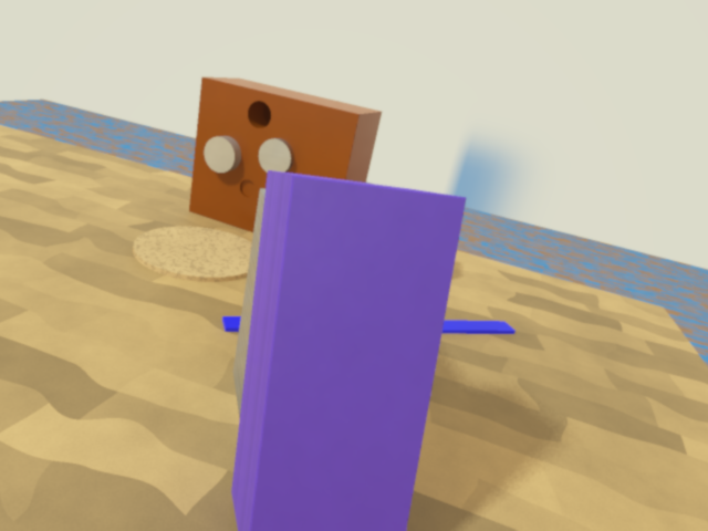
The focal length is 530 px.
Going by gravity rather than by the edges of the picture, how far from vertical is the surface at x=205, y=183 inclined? 0°
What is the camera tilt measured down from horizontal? 22°
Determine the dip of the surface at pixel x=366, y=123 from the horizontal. 90°
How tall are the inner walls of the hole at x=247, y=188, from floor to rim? 0.3 cm
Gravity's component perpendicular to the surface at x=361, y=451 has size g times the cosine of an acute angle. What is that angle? 77°
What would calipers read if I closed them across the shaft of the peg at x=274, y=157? 3.1 cm
